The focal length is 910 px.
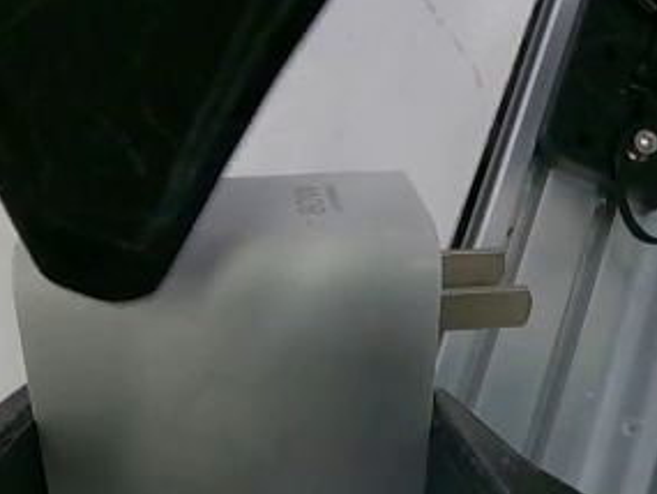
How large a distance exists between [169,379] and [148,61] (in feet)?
0.178

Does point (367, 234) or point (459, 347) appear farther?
point (459, 347)

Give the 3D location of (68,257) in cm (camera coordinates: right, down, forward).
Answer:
(-2.6, 0.1, 8.9)

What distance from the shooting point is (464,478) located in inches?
4.15

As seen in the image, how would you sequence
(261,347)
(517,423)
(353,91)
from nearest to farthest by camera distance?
(261,347)
(517,423)
(353,91)

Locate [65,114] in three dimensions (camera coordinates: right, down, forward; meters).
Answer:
(-0.023, -0.012, 0.080)

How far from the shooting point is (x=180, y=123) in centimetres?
8.0

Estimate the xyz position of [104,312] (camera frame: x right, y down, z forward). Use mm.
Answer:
(-29, 8, 115)

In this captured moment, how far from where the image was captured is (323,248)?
119mm

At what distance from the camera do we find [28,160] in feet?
0.270

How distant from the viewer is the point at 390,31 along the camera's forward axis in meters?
0.359

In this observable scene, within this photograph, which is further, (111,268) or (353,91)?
(353,91)

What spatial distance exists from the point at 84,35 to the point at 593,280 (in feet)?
0.970

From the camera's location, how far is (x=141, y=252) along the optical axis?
3.51 inches

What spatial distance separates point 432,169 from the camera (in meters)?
0.346

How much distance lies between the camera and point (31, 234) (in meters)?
0.087

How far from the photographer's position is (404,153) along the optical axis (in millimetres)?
346

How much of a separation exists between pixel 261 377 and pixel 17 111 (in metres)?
0.054

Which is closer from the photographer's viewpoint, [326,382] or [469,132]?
[326,382]

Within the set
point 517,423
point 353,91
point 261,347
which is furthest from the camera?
point 353,91

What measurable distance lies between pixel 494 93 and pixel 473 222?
5.5cm

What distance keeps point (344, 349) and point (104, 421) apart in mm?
34

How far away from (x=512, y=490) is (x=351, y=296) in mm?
34
